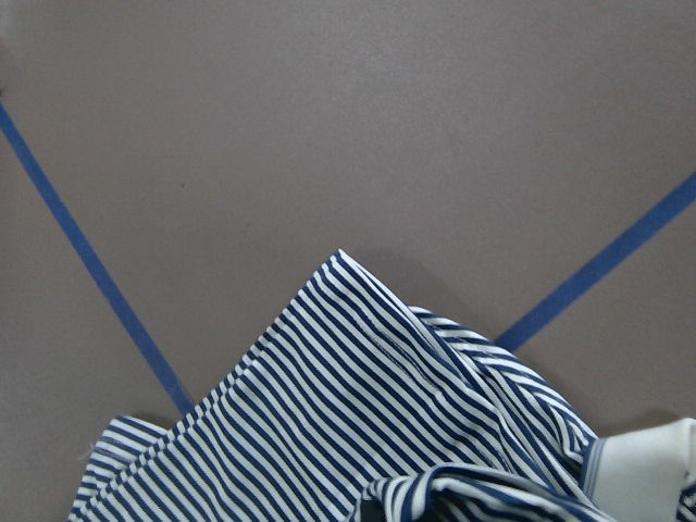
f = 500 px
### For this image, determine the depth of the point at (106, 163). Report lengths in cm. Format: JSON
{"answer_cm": 31.8}

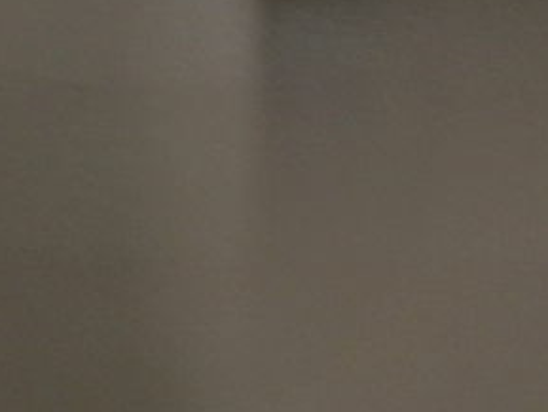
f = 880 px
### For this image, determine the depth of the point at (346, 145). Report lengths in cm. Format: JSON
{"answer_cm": 39.7}

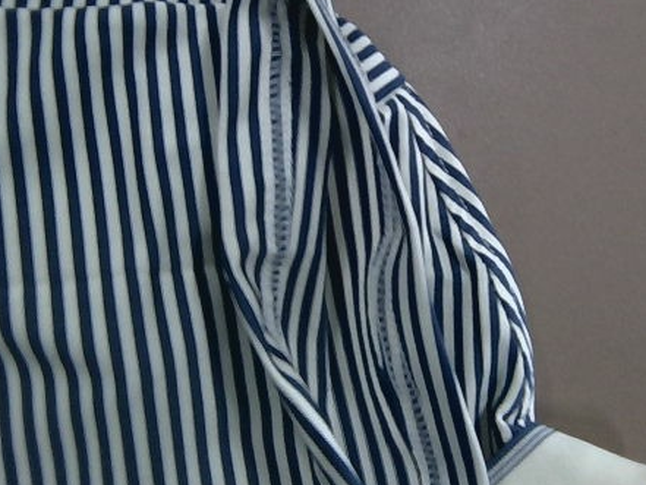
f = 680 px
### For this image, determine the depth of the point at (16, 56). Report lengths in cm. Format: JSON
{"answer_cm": 18.9}

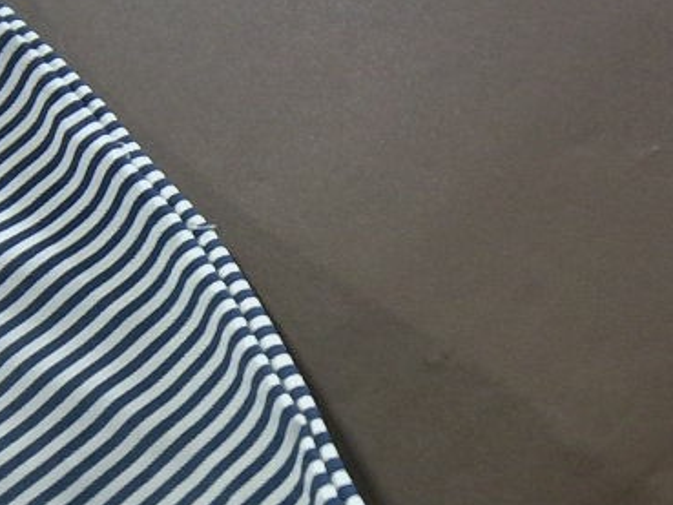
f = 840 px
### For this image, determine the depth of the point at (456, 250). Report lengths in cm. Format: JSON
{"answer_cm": 21.3}

